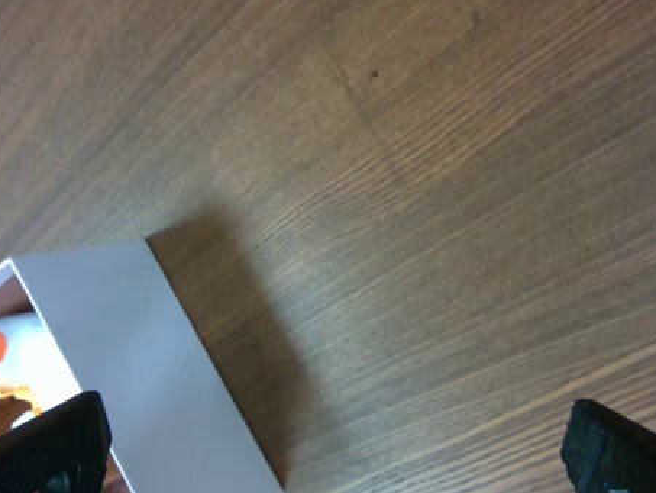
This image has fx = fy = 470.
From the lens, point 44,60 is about 33.6 cm away.
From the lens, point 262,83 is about 27.3 cm away.
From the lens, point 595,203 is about 21.5 cm away.
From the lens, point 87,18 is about 31.7 cm away.
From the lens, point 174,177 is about 30.5 cm away.
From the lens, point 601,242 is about 21.6 cm away.
